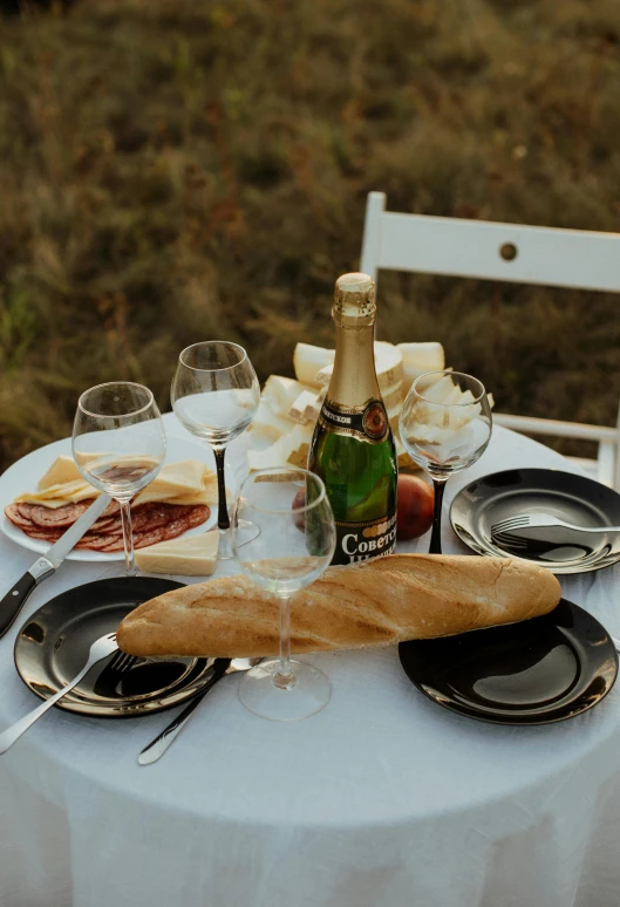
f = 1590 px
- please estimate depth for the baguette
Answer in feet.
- Around 4.6 ft.
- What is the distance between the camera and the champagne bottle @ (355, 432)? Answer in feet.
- Around 5.0 ft.
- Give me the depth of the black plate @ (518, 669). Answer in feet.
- Around 4.6 ft.
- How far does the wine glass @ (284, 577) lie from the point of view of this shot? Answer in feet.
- Around 4.2 ft.
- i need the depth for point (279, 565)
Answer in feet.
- Around 4.2 ft.
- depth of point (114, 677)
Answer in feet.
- Around 4.5 ft.
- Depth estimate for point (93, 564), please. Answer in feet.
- Around 5.1 ft.
